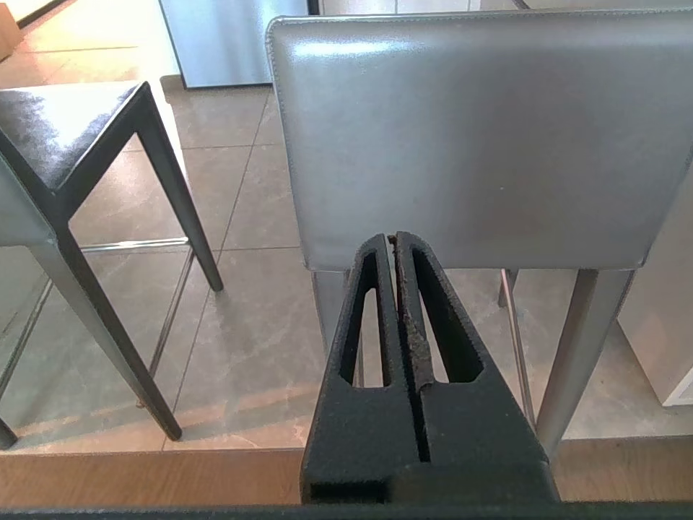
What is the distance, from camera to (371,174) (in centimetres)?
41.7

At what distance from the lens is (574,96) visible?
1.162 feet

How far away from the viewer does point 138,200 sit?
1527 millimetres

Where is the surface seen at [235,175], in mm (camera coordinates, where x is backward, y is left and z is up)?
(-1583, 373, 284)

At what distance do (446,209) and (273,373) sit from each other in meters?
0.697

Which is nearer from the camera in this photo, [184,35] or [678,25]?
[678,25]

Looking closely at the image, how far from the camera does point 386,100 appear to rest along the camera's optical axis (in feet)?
1.211

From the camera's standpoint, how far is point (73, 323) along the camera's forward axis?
115.9cm

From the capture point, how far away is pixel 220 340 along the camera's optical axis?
42.98 inches

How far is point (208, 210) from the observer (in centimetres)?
146.0

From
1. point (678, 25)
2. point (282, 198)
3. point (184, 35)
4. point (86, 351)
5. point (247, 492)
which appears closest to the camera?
point (678, 25)

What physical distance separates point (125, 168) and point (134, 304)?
697 millimetres

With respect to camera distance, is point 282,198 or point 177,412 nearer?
point 177,412

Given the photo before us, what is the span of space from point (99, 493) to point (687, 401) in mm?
1068

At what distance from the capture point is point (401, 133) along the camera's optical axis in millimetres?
387

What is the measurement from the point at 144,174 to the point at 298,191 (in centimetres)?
139.1

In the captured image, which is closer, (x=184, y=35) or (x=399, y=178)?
(x=399, y=178)

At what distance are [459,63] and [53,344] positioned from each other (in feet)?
3.784

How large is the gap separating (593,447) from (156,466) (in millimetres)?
825

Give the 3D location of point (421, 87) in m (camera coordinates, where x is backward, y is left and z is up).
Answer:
(-0.358, -0.059, 0.134)

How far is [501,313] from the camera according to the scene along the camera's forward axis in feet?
3.574

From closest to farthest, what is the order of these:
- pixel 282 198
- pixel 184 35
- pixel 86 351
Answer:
pixel 86 351 < pixel 282 198 < pixel 184 35

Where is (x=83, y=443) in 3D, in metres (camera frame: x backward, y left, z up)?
(-0.930, 0.524, -0.366)
